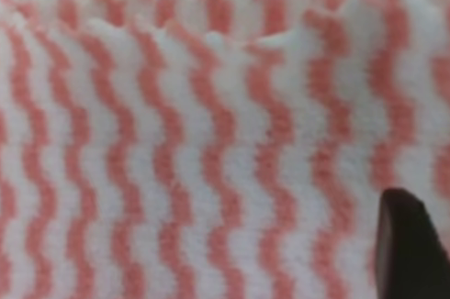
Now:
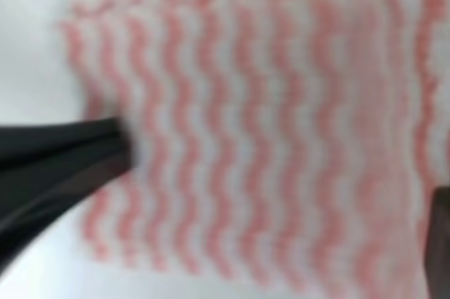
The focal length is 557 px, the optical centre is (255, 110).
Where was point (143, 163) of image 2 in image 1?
out of view
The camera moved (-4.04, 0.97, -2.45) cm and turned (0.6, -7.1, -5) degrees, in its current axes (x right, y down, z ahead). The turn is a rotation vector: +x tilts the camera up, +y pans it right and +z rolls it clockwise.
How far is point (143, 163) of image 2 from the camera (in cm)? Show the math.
Same point in image 1: out of view, so can't triangulate
Depth by eye ≈ 17.8 cm
